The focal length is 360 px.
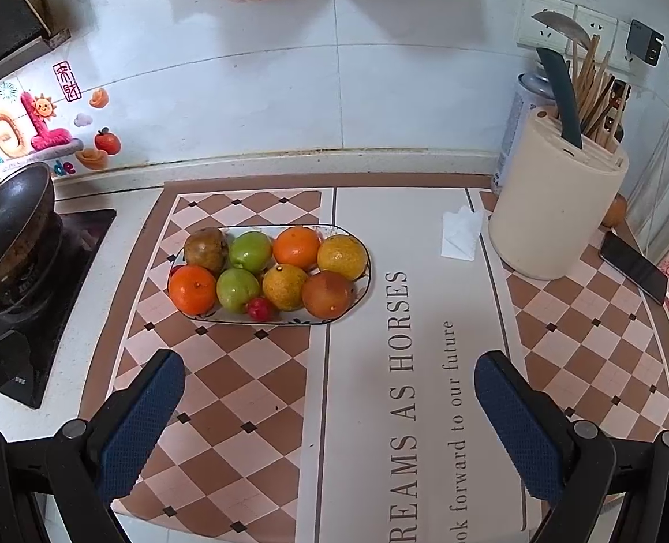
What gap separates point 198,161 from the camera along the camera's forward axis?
1.934 feet

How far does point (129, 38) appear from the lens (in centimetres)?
38.4

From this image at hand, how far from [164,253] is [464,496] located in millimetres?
535

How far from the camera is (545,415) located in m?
0.077

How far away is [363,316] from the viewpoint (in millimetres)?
446

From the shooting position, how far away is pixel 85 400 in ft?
1.247

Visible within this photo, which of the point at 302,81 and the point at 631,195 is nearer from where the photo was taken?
the point at 302,81

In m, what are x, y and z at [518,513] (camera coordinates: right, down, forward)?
(0.201, 0.269, 0.287)

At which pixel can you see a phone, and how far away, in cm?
(635,266), 44.3 cm

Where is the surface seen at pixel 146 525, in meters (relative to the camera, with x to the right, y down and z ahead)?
(-0.216, 0.301, 0.293)

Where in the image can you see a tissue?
(460, 234)

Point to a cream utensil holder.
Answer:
(556, 212)

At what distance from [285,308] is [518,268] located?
0.324 metres

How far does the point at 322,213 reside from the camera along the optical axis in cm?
55.5

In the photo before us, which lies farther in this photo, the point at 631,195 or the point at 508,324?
the point at 631,195

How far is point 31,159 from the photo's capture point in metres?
0.552

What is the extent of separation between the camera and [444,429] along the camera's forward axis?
0.356 m

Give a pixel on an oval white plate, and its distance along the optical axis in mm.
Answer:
(216, 318), 438 mm

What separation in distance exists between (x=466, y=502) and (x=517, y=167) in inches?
15.76

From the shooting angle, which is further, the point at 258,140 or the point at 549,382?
the point at 258,140

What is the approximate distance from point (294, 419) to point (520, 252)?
14.17 inches
